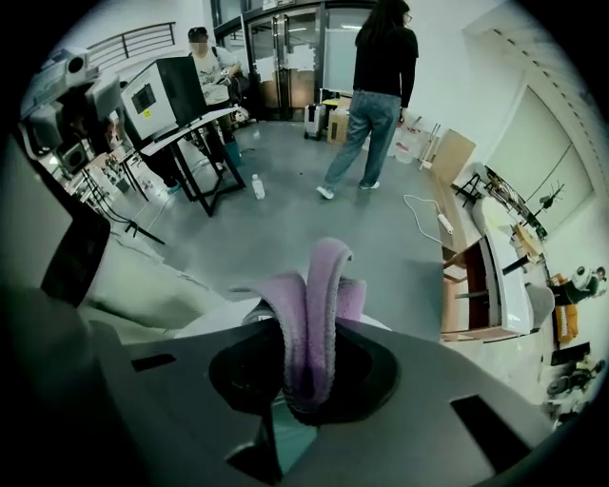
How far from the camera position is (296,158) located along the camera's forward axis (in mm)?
1679

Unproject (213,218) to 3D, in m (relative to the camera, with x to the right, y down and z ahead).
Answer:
(-0.866, -0.252, 1.174)

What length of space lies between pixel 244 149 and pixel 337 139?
144.9cm

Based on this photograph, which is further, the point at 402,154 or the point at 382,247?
the point at 402,154

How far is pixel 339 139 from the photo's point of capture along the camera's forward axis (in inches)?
72.98

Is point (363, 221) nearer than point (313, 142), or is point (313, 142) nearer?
point (363, 221)

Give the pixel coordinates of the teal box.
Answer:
(290, 441)

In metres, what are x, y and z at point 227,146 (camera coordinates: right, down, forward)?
(-0.956, -1.197, 1.388)

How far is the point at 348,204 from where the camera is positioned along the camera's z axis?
1.239m

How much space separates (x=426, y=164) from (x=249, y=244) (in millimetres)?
2914

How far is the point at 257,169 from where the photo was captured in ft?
5.089

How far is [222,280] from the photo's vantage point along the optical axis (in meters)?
0.894

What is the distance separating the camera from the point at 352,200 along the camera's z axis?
4.176 ft

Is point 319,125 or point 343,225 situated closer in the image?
point 343,225

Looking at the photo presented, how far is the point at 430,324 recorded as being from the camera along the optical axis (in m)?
0.697

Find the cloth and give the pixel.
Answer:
(318, 294)

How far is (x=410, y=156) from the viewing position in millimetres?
1651

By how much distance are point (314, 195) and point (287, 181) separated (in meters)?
0.360

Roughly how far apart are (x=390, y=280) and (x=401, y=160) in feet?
6.437
